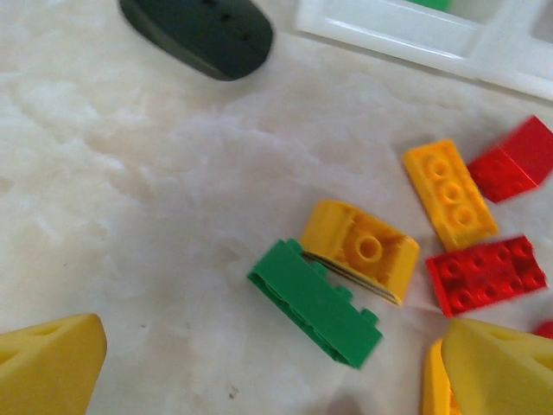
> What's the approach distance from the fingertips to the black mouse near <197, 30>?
Roughly 14.4 centimetres.
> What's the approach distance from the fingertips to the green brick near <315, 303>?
Roughly 4.7 centimetres.
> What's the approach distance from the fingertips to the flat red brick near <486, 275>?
Roughly 7.8 centimetres.
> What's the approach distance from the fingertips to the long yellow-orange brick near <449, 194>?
Roughly 11.9 centimetres.
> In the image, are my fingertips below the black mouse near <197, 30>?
Yes.
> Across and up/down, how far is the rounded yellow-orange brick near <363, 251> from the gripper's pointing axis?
Right: 4.6 centimetres, down: 2.4 centimetres.
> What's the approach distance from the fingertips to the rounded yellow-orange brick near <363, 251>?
Roughly 8.0 centimetres.
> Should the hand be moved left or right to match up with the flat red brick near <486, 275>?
Right!
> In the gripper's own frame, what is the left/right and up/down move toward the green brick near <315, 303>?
Right: 1.9 centimetres, down: 3.0 centimetres.
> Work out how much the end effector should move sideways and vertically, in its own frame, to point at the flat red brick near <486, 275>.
Right: 11.3 centimetres, down: 3.8 centimetres.
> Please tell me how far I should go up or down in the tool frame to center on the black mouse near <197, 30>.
Up: 7.9 centimetres.
